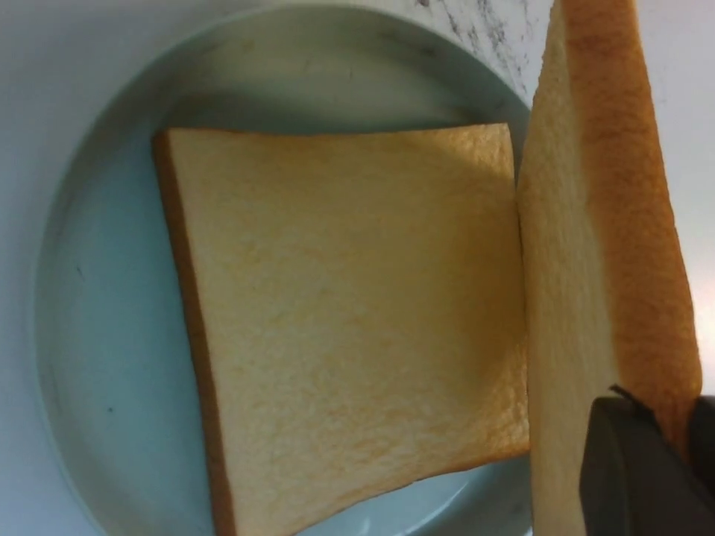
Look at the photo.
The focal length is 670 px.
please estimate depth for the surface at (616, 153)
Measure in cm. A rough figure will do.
13 cm.
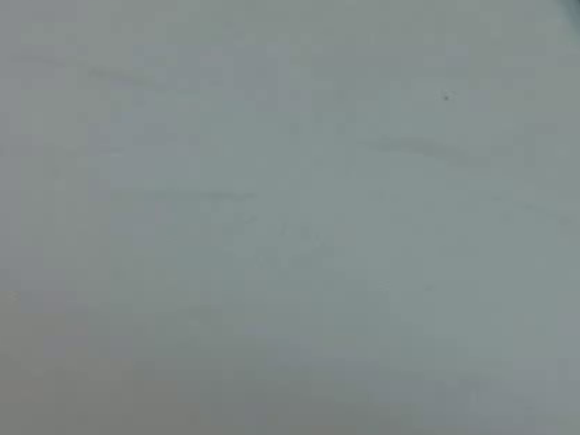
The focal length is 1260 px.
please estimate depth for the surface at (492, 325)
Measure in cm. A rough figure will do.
26 cm.
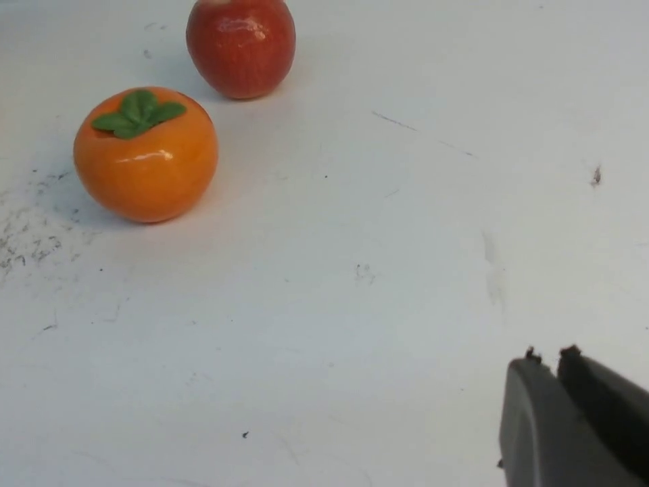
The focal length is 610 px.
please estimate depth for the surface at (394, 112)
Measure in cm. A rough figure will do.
45 cm.
